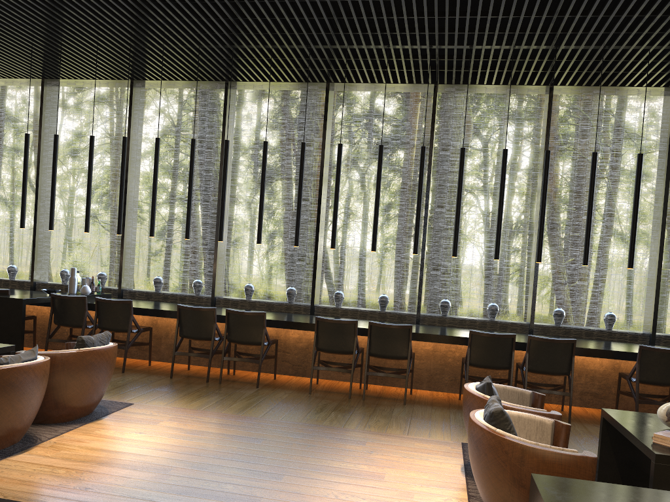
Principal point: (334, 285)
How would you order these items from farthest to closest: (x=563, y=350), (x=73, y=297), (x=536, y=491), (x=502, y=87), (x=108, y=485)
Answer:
(x=502, y=87) > (x=73, y=297) > (x=563, y=350) > (x=108, y=485) > (x=536, y=491)

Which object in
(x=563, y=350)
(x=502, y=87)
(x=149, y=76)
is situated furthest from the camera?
(x=149, y=76)

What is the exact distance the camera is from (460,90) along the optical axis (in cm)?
803

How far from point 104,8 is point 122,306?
322cm

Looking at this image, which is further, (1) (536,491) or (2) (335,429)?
(2) (335,429)

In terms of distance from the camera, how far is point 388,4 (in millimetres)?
6117

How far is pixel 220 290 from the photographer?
854 cm

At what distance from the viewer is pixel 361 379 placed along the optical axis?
658 centimetres

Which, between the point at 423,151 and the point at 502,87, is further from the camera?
the point at 502,87

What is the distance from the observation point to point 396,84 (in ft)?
26.1

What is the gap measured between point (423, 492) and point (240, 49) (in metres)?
5.67

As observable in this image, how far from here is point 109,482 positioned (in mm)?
3431

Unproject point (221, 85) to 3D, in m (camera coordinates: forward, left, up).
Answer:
(8.58, 1.68, 2.97)

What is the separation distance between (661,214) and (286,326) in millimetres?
4990

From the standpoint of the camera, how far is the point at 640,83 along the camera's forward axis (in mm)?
7369

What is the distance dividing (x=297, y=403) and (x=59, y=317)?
317 cm

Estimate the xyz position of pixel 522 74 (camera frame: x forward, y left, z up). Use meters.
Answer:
(7.63, -2.47, 2.78)

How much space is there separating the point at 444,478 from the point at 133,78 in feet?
24.5

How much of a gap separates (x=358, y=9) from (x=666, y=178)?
174 inches

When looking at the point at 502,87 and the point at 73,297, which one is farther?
the point at 502,87

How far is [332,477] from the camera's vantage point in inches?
149

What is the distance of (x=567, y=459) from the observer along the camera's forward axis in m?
2.78

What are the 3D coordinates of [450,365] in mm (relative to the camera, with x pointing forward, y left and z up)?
(6716, -1339, -926)
